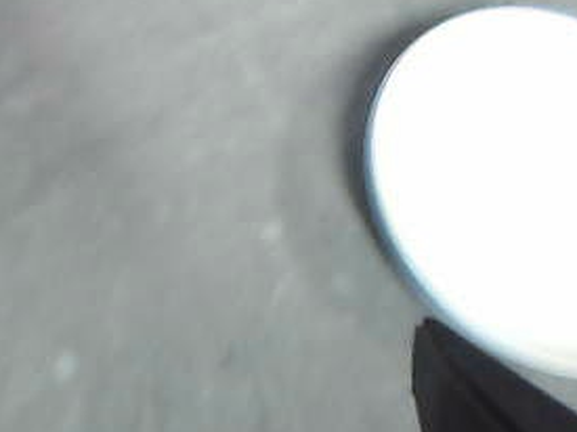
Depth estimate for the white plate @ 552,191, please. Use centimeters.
around 54.6cm
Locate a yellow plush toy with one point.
This image doesn't seem to have a yellow plush toy in it.
